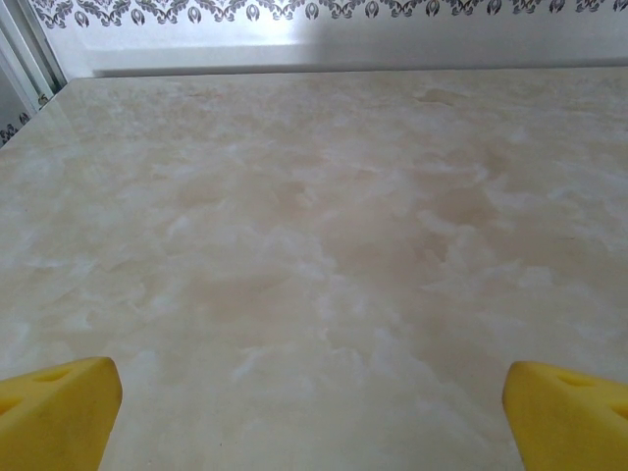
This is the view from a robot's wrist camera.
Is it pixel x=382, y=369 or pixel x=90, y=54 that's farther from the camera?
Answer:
Pixel x=90, y=54
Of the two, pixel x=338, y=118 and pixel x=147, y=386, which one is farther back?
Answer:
Pixel x=338, y=118
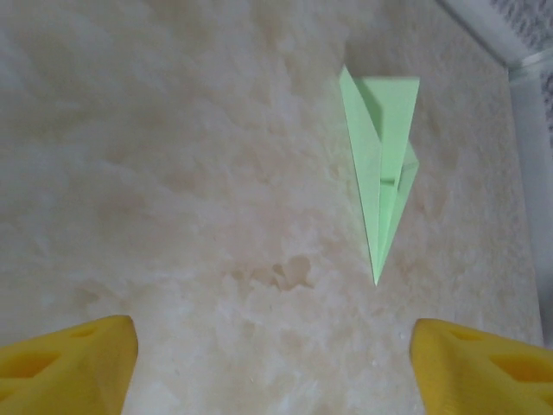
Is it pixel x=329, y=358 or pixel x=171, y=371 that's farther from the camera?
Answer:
Pixel x=329, y=358
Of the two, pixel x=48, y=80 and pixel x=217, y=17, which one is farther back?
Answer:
Pixel x=217, y=17
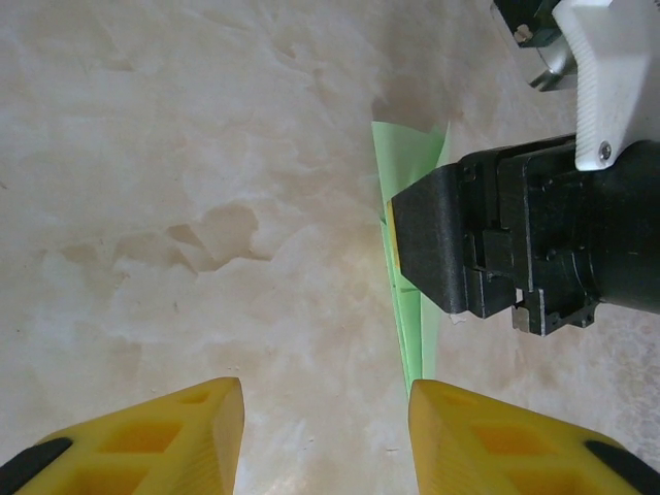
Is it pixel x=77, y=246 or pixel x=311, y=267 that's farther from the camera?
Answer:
Pixel x=311, y=267
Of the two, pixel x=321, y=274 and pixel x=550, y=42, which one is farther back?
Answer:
Pixel x=321, y=274
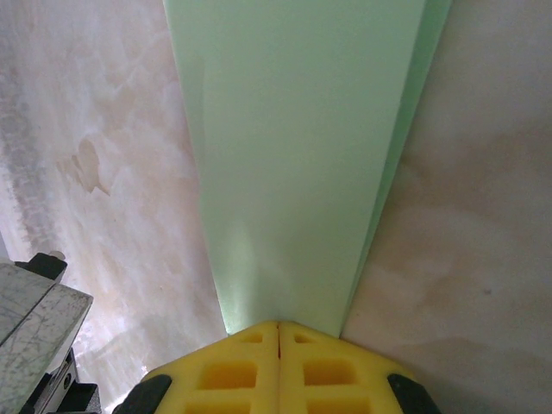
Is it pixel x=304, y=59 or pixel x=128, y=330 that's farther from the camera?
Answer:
Pixel x=128, y=330
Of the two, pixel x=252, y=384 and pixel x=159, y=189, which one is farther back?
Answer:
Pixel x=159, y=189
